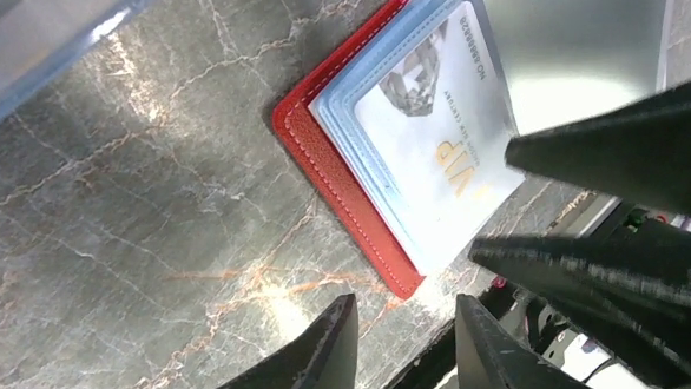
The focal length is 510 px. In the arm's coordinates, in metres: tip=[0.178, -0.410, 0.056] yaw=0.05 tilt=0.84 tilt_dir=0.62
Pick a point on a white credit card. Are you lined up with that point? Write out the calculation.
White credit card: at (430, 113)
Where the gripper would land if it went straight down: (314, 251)
Gap right in the image ≈ 0.044 m
Gap up in the image ≈ 0.044 m
Image right, in the arm's axes = (cos(yaw), sin(yaw)) = (cos(0.05), sin(0.05)) = (0.999, 0.050)
Image up, in the arm's axes = (-sin(yaw), cos(yaw)) = (-0.050, 0.999)
Move = gap right × image right + gap up × image up = 0.044 × (0.999, 0.050) + 0.044 × (-0.050, 0.999) = (0.042, 0.046) m
Goal = tip + move = (0.178, -0.410) + (0.042, 0.046) = (0.220, -0.364) m
Distance to move = √(0.042² + 0.046²) = 0.062 m
Lined up (within 0.02 m)? 0.062 ≥ 0.02, so no
